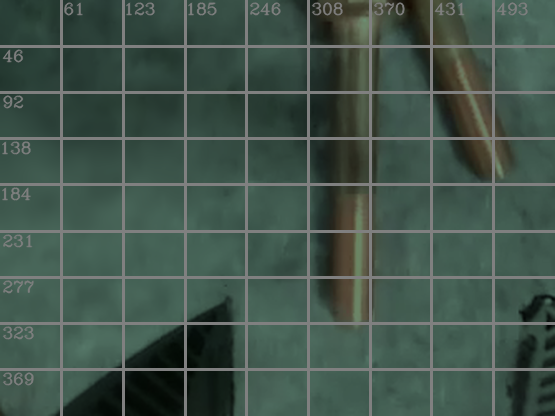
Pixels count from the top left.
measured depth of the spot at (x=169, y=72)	6.4 inches
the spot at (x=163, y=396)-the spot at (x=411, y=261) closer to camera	the spot at (x=163, y=396)
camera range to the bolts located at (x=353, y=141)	6.2 inches
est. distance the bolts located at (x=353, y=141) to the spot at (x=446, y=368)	2.3 inches
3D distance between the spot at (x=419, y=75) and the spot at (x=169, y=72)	2.1 inches
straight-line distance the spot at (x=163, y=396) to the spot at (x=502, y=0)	4.4 inches
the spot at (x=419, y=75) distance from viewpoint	6.4 inches
